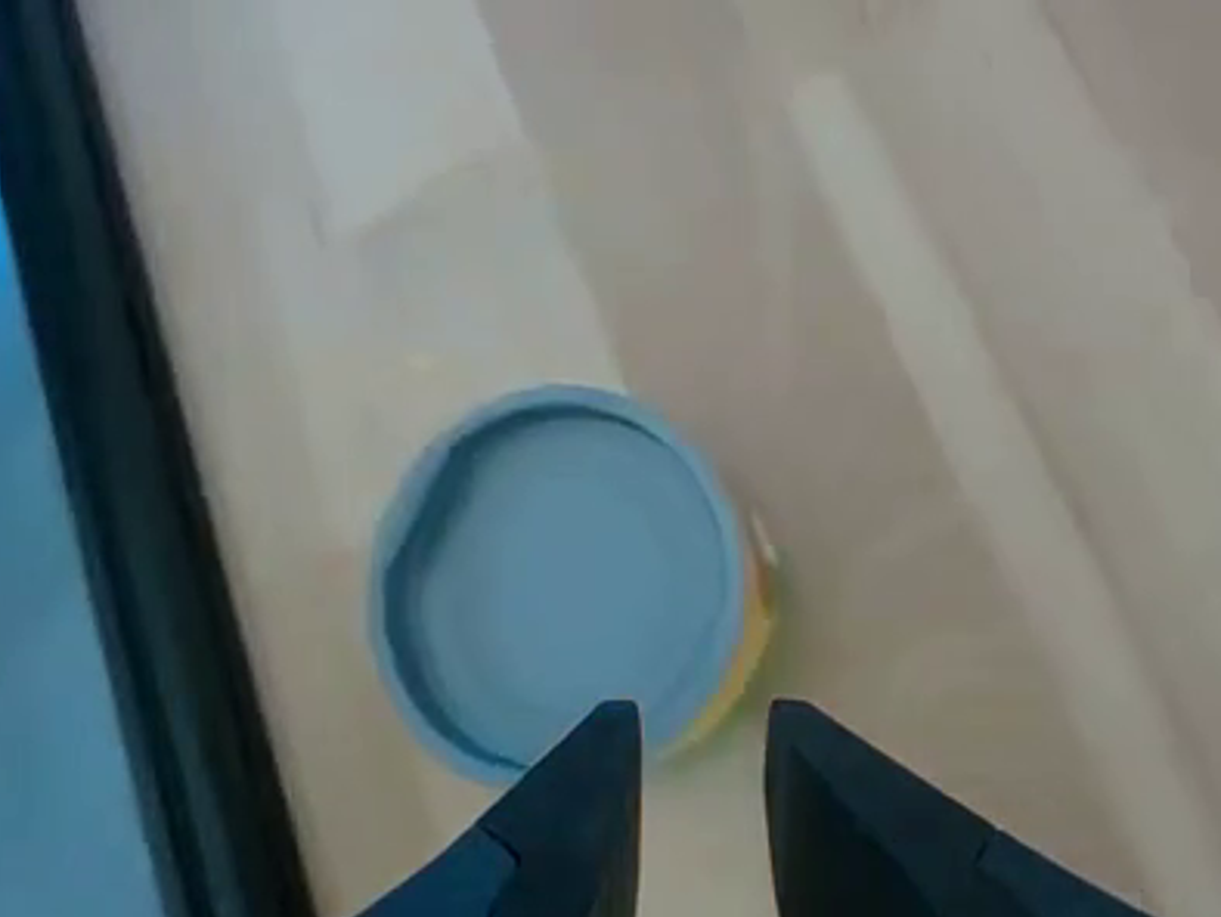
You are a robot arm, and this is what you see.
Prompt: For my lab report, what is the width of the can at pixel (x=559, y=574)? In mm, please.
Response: That'd be about 63 millimeters.

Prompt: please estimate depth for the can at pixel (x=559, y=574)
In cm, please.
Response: I'd say 16 centimeters.

